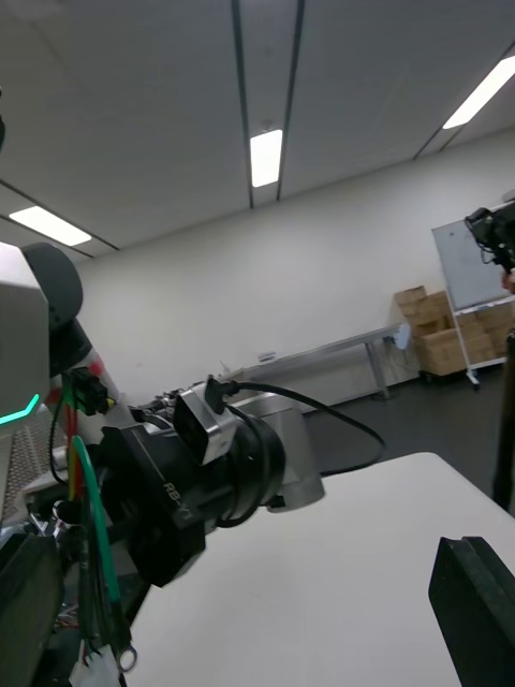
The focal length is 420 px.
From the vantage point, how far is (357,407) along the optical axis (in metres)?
4.987

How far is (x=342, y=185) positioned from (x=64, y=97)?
12.408 feet

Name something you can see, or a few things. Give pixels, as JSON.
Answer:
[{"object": "green wire", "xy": [100, 519]}]

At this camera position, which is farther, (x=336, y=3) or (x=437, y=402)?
(x=437, y=402)

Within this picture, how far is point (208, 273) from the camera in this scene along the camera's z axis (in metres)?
5.554

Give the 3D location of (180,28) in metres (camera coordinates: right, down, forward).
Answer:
(-0.383, -1.715, 2.260)

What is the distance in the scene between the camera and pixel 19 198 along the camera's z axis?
3.654 meters

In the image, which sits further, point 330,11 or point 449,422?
point 449,422

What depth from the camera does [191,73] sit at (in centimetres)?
265.8

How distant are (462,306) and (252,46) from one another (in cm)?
333.0

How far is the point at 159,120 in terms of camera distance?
10.101ft

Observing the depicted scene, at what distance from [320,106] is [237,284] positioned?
2.441 metres

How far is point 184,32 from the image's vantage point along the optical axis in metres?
2.300

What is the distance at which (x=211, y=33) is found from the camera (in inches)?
92.94

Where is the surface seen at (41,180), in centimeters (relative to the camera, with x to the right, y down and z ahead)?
(-174.2, -135.9, 346.6)

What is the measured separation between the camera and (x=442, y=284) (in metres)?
5.263

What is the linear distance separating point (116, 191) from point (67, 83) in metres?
1.599

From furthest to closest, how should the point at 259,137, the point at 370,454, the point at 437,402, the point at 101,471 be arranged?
the point at 437,402 > the point at 259,137 > the point at 370,454 > the point at 101,471
